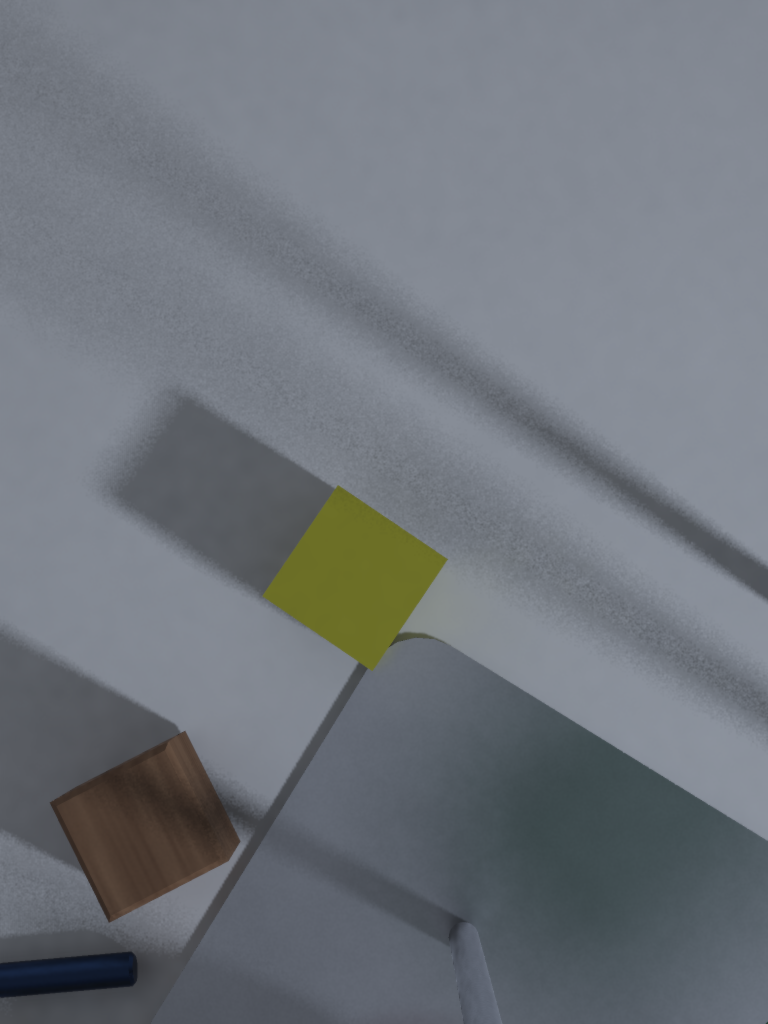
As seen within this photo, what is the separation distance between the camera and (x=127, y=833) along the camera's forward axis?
35.3cm

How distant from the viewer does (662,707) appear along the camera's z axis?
387 mm

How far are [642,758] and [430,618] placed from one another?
6.7cm

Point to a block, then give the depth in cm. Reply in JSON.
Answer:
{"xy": [355, 577], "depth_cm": 36.3}

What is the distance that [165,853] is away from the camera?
353 mm

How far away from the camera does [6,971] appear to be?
1.233 feet

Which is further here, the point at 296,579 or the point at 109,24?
the point at 109,24

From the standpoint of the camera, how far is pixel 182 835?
0.35 m

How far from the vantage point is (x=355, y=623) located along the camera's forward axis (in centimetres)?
36.2

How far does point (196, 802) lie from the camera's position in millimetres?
355

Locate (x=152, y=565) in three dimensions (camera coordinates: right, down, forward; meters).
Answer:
(-0.061, 0.014, 0.389)

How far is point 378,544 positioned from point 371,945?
0.348 ft

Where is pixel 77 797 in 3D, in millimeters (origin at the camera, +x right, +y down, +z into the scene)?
(-74, 69, 354)

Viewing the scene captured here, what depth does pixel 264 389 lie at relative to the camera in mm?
392

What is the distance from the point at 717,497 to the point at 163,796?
0.16m

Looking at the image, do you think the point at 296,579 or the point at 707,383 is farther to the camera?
the point at 707,383
